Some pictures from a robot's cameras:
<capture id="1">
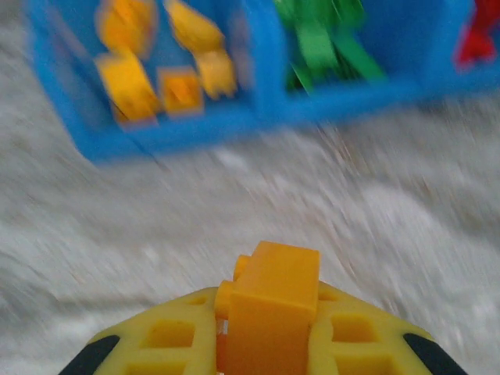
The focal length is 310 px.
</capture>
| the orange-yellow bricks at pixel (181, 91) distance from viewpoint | 26.9 cm. |
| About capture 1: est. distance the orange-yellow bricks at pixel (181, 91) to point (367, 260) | 22.8 cm. |
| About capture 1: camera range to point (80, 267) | 26.4 cm. |
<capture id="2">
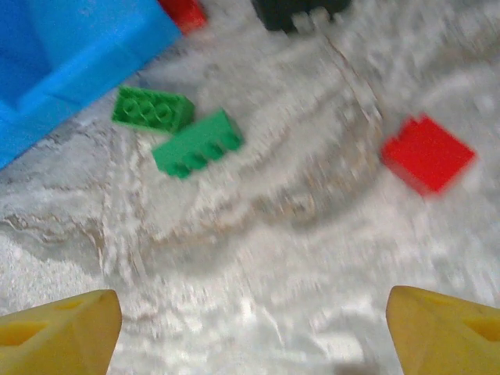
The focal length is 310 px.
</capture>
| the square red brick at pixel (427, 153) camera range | 18.0 cm. |
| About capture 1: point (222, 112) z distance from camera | 25.0 cm. |
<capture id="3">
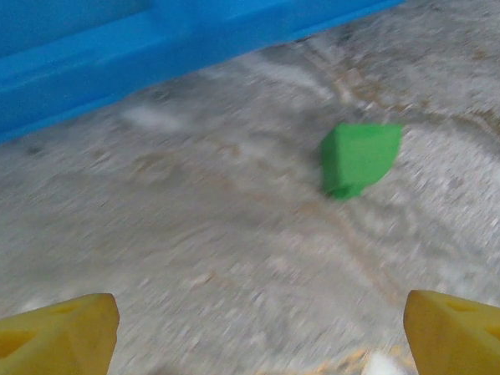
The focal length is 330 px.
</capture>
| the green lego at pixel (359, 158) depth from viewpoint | 15.1 cm. |
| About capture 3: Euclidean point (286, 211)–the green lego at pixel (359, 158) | 4.8 cm. |
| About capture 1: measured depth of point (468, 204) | 30.5 cm. |
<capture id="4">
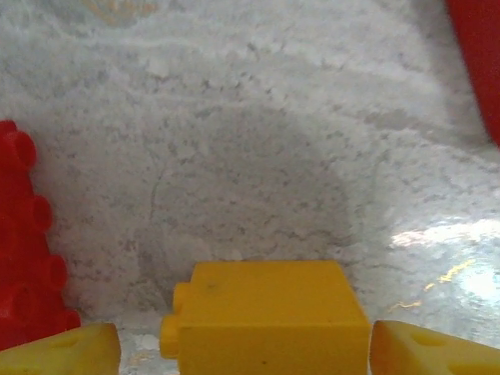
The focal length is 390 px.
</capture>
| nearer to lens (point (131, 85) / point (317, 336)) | Point (317, 336). |
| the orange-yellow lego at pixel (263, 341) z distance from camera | 7.6 cm. |
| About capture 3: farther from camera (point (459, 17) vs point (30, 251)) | Point (459, 17). |
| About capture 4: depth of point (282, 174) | 10.2 cm. |
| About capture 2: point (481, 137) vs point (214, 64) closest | Point (481, 137). |
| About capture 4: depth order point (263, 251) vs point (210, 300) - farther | Point (263, 251). |
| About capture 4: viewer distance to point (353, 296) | 8.7 cm. |
